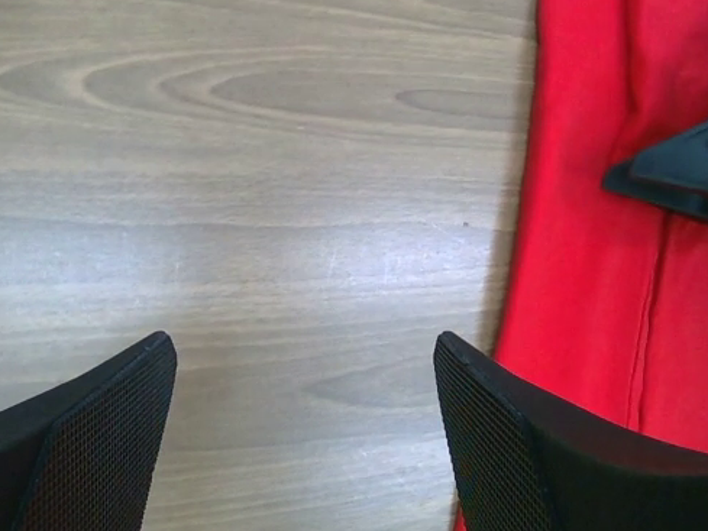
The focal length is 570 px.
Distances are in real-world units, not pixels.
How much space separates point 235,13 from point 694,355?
1.056ft

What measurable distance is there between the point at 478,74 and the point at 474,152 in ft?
0.147

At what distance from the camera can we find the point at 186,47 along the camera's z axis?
26.6cm

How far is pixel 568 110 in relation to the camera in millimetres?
326

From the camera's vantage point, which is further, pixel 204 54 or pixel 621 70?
pixel 621 70

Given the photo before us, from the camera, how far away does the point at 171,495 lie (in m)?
0.247

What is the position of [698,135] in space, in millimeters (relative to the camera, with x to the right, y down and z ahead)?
(169, -64, 286)

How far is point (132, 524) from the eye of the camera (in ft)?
0.379

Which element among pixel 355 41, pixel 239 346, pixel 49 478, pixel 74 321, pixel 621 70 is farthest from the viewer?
pixel 621 70

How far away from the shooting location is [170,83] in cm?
26.2

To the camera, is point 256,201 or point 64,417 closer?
point 64,417

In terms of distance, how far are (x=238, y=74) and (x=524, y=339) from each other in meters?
0.199

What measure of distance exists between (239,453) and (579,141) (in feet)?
0.817

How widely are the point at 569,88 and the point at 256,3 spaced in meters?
0.179

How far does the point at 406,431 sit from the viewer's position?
28.6cm

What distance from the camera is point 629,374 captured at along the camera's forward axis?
1.067 feet

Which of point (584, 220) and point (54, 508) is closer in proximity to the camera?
point (54, 508)

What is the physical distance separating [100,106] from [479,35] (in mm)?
205

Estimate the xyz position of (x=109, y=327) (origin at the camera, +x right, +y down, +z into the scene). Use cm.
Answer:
(-10.8, 2.7, 24.4)

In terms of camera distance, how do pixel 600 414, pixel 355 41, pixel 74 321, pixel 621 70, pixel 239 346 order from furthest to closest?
1. pixel 621 70
2. pixel 600 414
3. pixel 355 41
4. pixel 239 346
5. pixel 74 321

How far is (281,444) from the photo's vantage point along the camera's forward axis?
0.265 meters

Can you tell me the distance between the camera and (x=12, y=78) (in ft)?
0.787

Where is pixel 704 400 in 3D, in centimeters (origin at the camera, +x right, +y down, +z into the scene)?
(20.9, 8.1, 34.5)
